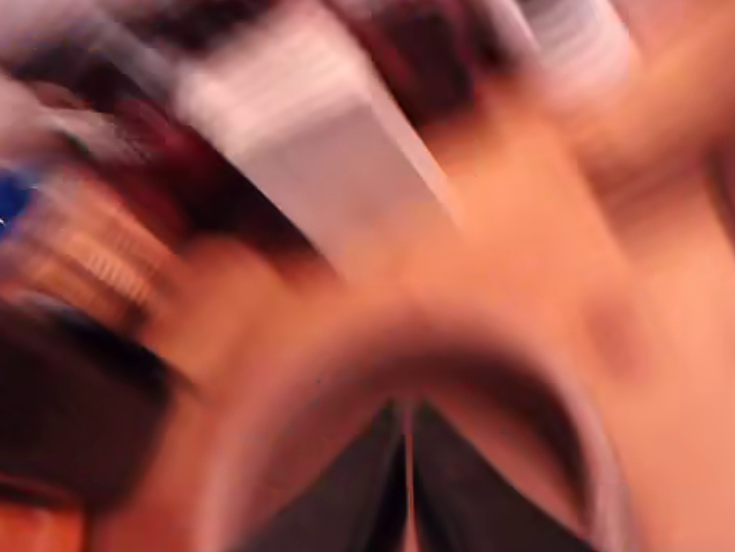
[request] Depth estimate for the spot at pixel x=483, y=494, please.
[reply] about 9.5 centimetres
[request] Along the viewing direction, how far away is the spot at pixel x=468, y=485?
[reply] about 9.7 centimetres
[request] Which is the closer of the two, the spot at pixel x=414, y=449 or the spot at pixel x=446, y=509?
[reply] the spot at pixel x=446, y=509
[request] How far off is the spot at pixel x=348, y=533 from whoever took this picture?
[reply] about 8.6 centimetres
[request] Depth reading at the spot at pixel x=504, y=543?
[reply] about 8.3 centimetres
